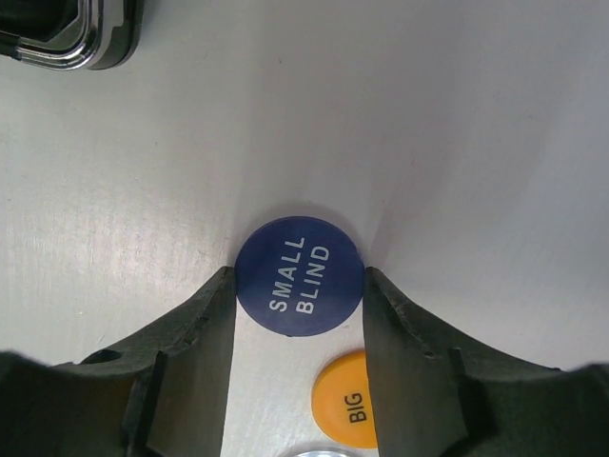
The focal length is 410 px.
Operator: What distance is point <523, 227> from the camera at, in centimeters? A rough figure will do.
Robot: The depth is 14 cm.
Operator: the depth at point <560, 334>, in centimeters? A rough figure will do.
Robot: I'd say 16 cm.
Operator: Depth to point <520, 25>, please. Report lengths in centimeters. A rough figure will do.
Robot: That's 12 cm.
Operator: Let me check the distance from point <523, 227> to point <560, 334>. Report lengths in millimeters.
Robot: Around 51 mm.
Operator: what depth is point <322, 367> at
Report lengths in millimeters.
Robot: I'd estimate 166 mm.
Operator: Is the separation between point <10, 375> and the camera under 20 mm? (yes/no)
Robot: no
